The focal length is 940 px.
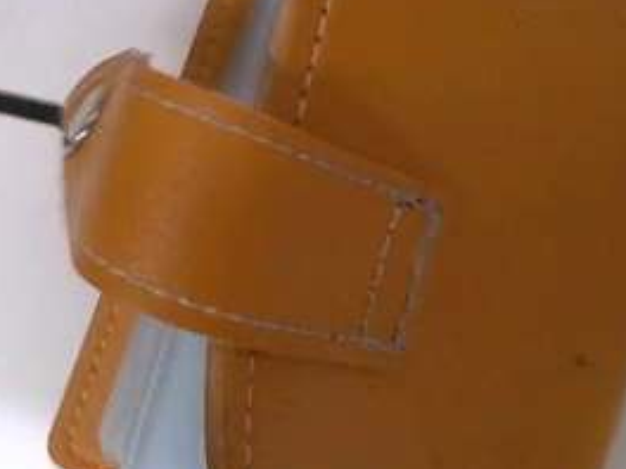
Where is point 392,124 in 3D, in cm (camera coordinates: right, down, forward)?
(0.9, -1.2, 10.6)

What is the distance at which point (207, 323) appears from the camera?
0.088m

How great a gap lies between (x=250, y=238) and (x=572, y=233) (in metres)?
0.054

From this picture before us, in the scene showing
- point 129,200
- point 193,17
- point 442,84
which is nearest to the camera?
point 129,200

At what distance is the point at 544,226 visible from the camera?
12.2 centimetres

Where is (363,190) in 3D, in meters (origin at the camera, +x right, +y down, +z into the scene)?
(0.005, -0.004, 0.096)

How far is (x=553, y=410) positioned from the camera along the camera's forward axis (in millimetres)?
130

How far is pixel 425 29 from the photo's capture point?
10.6cm

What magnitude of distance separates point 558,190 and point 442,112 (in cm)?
2.3

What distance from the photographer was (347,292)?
0.320 feet

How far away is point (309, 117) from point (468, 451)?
0.158ft

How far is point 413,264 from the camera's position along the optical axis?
105 millimetres

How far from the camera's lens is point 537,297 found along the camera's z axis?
124mm

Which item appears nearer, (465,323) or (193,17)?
(465,323)

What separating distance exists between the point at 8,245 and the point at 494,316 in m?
0.086

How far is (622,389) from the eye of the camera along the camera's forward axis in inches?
5.57

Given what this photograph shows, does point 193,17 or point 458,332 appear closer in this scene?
point 458,332

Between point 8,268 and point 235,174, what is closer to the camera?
point 235,174

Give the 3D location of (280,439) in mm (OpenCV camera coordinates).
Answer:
(-3, 21, 99)

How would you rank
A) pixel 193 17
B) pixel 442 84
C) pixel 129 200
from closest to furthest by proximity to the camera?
pixel 129 200 → pixel 442 84 → pixel 193 17

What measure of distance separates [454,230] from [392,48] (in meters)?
0.023

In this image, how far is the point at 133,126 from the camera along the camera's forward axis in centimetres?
8.4
